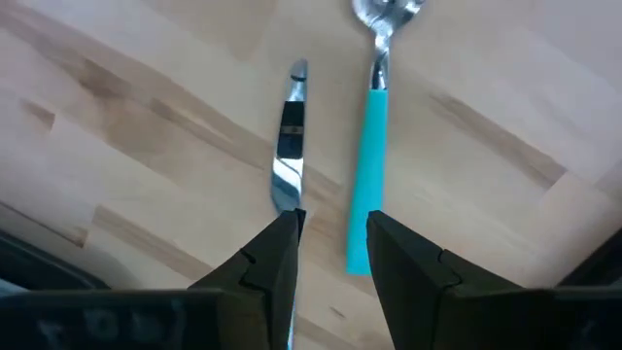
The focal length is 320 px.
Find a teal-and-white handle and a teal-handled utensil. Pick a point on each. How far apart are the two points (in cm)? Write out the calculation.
Teal-and-white handle: at (372, 151), depth ≈ 17.5 cm
Teal-handled utensil: at (383, 15), depth ≈ 16.0 cm
Gap in the image plane ≈ 6.8 cm
Depth gap = 17.5 - 16.0 = 1.5 cm
Total distance = sqrt(gap in the image plane^2 + depth gap^2) = sqrt(6.8^2 + 1.5^2) = 7.0 cm
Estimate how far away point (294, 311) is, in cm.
23.4
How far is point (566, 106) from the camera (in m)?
0.166
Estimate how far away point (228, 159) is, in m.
0.197
